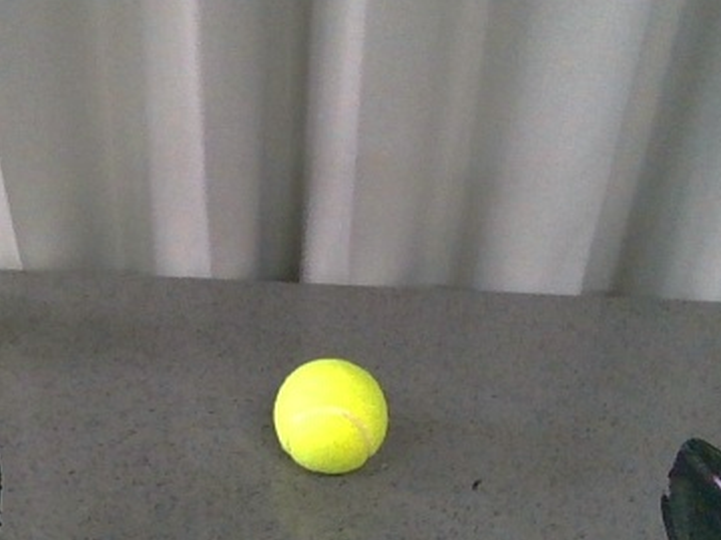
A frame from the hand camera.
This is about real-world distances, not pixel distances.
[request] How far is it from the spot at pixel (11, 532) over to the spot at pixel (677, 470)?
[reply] 40.8cm.
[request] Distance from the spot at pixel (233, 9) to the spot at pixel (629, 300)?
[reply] 40.8cm.
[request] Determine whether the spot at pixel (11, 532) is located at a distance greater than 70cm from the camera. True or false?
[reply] False.
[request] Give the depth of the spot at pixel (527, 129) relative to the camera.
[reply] 64.3cm.
